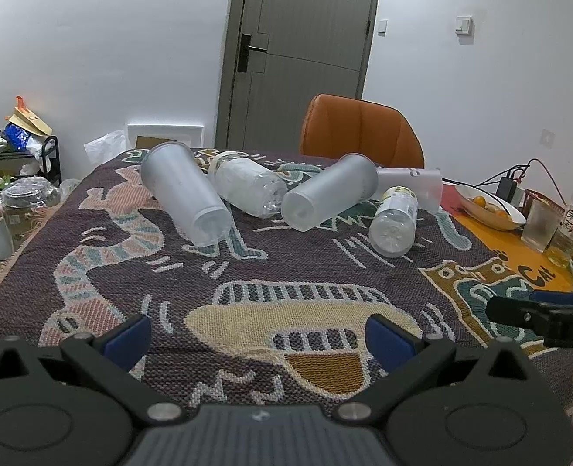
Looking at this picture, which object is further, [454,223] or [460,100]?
[460,100]

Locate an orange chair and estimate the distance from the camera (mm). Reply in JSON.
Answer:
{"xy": [359, 131], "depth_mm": 1030}

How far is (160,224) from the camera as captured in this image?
379 mm

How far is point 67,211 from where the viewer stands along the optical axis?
0.36 metres

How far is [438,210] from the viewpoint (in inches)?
21.37

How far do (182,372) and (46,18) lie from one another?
6.634 feet

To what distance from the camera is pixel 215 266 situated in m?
0.33

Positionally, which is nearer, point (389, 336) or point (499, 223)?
point (389, 336)

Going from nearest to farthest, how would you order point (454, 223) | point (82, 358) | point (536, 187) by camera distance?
point (82, 358), point (454, 223), point (536, 187)

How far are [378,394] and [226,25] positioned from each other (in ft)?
6.13

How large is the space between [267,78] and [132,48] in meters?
0.78

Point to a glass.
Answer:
(540, 225)

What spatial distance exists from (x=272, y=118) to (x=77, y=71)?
3.886 ft

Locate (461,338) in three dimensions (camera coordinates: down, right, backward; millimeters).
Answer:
(106, 182, -287)

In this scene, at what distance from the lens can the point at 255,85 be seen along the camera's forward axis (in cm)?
170.2

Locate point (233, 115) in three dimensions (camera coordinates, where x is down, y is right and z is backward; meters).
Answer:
(-0.673, -0.295, -1.759)

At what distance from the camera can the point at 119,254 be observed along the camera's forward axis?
0.31 metres

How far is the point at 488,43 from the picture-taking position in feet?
2.93

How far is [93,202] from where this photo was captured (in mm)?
390
